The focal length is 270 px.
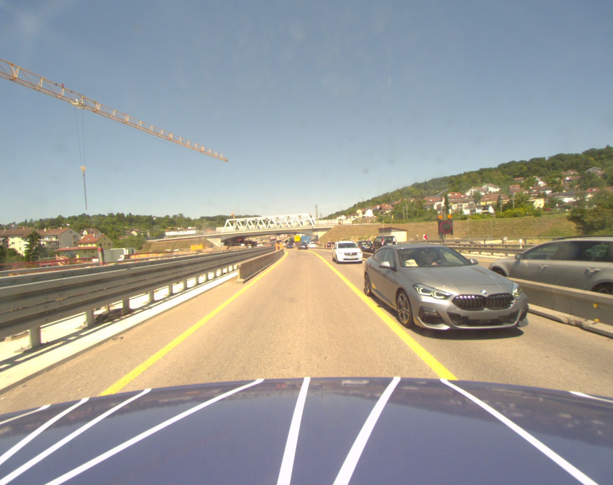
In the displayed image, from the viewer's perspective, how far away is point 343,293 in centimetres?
840

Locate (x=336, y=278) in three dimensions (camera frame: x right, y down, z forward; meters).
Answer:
(1.34, 1.58, 11.69)

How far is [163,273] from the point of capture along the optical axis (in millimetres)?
7163

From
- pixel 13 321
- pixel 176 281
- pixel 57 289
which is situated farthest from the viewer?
pixel 176 281

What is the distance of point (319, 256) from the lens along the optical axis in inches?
1104

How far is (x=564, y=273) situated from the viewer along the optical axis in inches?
211

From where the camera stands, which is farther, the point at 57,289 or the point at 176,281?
the point at 176,281

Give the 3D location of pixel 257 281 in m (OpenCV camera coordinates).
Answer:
(-2.15, 1.71, 11.70)

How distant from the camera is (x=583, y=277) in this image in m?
4.97

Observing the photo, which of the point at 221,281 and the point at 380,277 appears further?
the point at 221,281

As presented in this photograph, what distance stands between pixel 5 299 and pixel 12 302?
0.23 meters

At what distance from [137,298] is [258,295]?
3.47m

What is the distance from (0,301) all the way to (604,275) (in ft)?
30.6

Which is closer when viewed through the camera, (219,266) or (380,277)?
(380,277)

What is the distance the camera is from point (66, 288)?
4336mm

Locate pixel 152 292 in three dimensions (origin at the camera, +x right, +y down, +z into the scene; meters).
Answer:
(-3.85, 1.26, 6.63)

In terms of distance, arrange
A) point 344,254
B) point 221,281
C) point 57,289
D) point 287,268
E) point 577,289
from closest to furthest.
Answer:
1. point 57,289
2. point 577,289
3. point 221,281
4. point 287,268
5. point 344,254

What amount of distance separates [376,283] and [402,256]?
1.06 m

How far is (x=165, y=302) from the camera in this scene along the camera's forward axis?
25.3 feet

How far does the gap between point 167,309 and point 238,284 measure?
3.37 meters

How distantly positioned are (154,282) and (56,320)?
2578mm

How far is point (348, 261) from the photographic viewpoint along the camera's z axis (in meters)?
20.0

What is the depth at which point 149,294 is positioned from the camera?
6459mm
